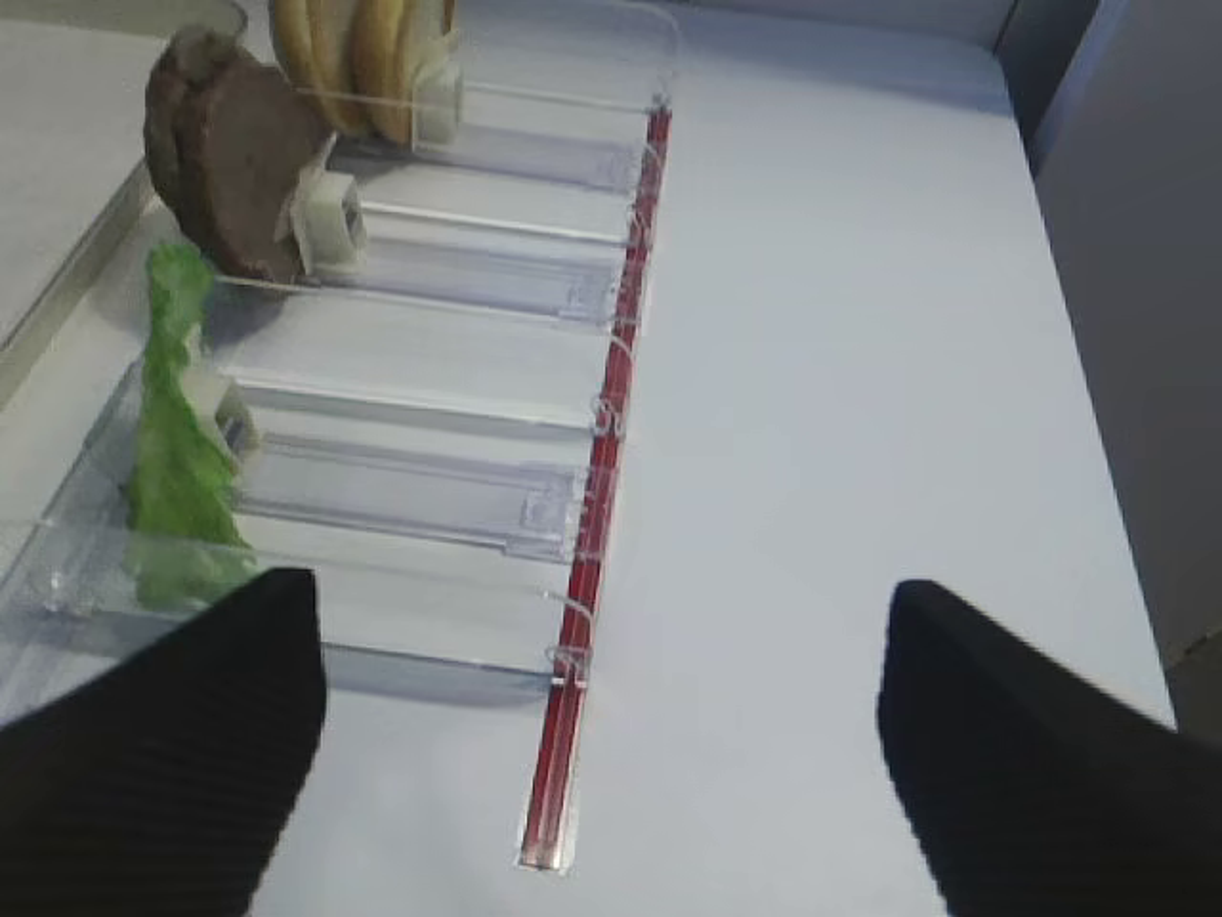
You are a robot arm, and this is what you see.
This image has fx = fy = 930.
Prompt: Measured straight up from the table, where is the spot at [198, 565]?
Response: 2.8cm

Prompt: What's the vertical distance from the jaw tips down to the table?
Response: 18.0cm

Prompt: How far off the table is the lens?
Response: 29.1cm

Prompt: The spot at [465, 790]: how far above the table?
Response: 0.0cm

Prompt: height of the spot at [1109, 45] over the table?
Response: 4.4cm

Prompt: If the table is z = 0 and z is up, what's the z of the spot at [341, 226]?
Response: 2.9cm

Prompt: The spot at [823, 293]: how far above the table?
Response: 0.0cm

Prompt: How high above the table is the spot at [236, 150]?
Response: 7.4cm

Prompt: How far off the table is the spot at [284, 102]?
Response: 6.7cm

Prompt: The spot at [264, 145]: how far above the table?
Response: 6.5cm

